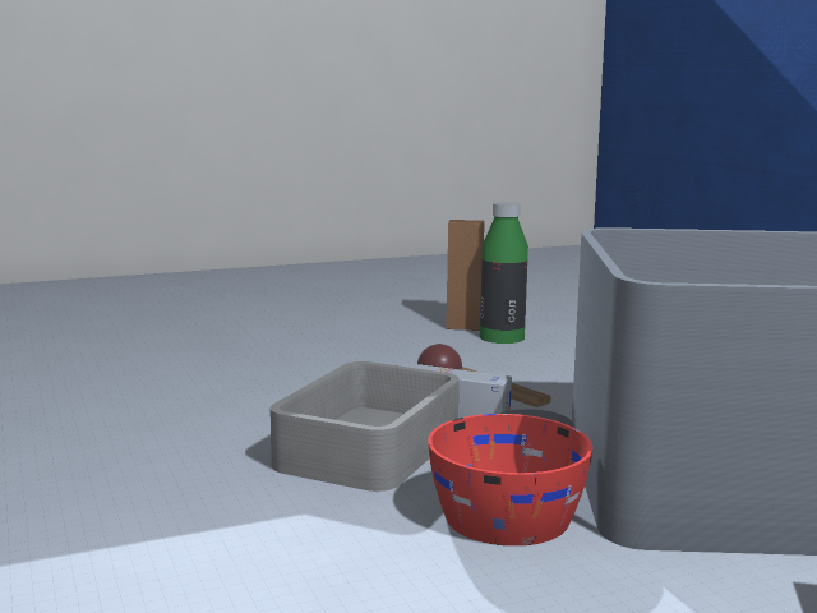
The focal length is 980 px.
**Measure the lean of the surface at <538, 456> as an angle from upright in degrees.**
14

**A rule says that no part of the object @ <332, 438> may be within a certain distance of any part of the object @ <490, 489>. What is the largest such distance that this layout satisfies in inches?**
1.4

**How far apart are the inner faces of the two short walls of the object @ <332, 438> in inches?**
5.3

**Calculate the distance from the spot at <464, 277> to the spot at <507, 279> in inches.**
2.8

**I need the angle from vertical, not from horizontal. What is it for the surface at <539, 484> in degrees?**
6

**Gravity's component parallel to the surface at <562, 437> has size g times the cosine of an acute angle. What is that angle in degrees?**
7

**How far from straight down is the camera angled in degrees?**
76

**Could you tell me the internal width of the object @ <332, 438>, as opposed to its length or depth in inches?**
3.6

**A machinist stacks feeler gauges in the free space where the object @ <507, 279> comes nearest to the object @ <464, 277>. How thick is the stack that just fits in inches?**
0.4

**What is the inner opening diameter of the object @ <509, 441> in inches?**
4.1

